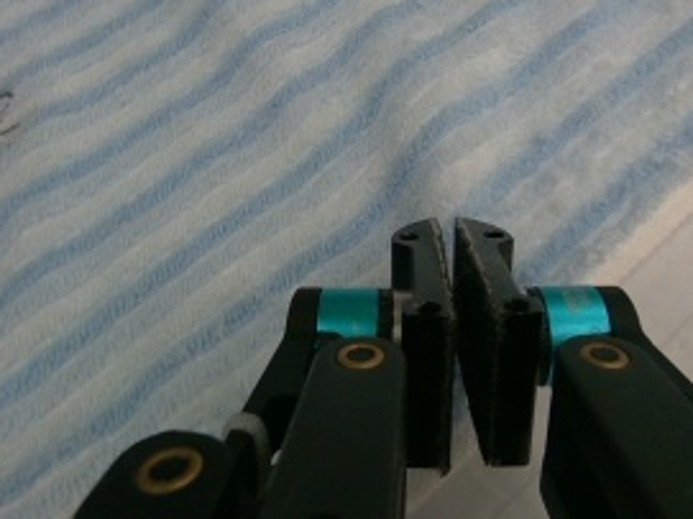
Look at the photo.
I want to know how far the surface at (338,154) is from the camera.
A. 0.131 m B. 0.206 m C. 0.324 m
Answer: A.
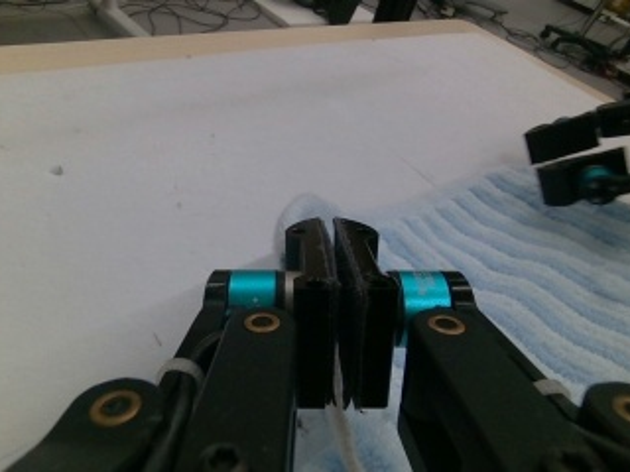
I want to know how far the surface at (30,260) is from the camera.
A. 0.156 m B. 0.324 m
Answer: A.
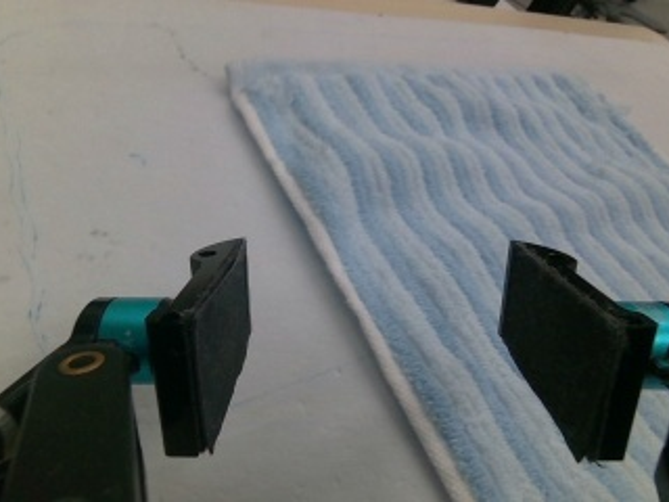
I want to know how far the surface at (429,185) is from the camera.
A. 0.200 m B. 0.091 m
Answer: A.
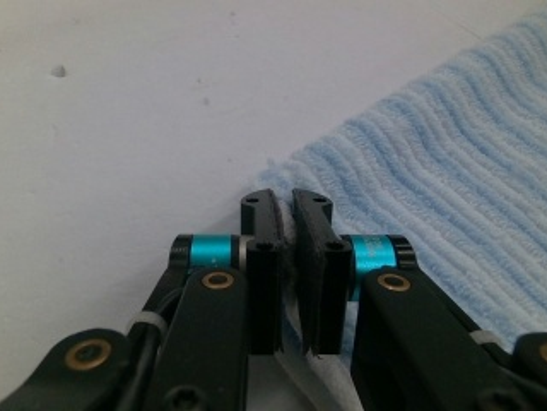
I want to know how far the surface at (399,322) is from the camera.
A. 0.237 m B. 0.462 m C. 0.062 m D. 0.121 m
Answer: C.
